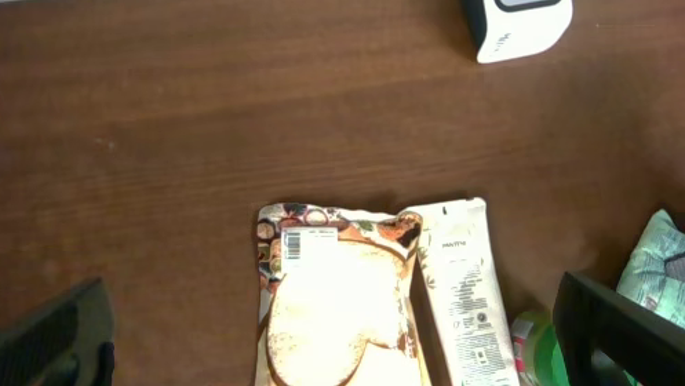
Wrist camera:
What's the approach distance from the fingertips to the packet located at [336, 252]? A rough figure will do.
The packet located at [336, 252]: 24 cm.
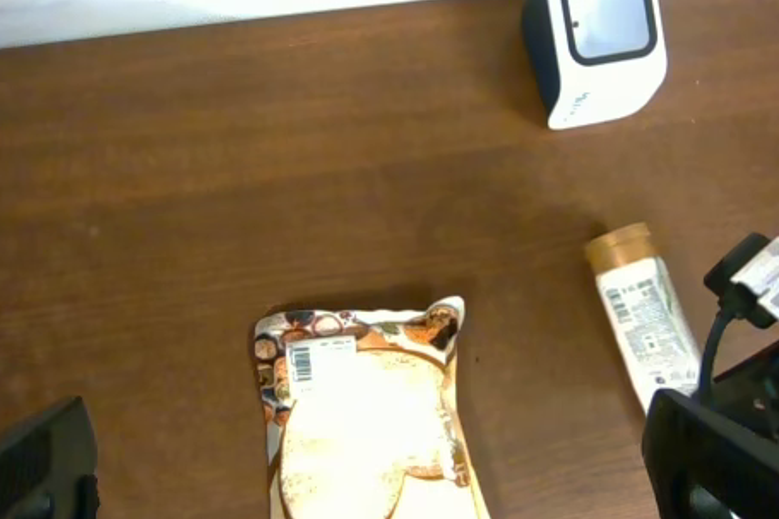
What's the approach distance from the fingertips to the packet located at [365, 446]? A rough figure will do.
The packet located at [365, 446]: 20 cm.
